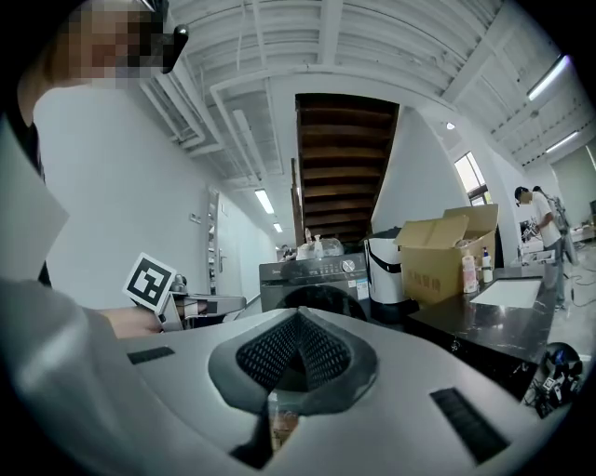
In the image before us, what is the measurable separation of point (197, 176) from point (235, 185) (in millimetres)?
904

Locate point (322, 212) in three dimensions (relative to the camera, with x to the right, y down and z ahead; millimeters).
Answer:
(390, -456, 2324)

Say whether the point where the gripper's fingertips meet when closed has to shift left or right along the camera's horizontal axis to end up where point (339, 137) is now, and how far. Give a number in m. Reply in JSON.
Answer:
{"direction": "right", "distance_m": 0.487}

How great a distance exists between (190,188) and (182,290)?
1814 millimetres

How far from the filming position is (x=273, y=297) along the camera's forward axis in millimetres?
712

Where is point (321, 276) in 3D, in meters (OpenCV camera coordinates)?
(0.113, 0.190, 0.700)

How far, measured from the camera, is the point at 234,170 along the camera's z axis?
2.10 m

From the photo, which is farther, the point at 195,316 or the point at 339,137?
the point at 339,137

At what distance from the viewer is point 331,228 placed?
8.395 feet

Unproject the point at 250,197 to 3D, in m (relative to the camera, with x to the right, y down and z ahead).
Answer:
(-1.135, -0.983, 3.120)

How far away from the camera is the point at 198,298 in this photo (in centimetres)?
18.0

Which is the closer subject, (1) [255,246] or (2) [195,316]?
(2) [195,316]

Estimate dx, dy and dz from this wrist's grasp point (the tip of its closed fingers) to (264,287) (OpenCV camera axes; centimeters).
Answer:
(-18.1, 21.0, 62.4)

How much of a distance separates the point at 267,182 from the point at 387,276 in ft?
8.41

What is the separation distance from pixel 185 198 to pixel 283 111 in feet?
4.72

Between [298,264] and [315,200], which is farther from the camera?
[315,200]

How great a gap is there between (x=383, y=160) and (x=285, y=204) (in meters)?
2.52

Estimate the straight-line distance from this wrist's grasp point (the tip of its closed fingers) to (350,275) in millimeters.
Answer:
659

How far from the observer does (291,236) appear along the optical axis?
4629 millimetres

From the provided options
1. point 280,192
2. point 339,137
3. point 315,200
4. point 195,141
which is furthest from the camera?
point 280,192

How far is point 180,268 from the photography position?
1.18 meters

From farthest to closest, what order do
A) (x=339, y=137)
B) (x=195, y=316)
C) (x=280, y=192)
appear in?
(x=280, y=192), (x=339, y=137), (x=195, y=316)

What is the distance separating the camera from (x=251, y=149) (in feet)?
5.11

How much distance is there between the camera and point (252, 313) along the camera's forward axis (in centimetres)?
226.8

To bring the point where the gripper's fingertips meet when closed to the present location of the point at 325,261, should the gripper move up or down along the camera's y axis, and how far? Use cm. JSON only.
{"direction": "down", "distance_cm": 6.2}

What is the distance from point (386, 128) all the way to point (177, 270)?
2982 millimetres

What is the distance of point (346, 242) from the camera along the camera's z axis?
2652 mm
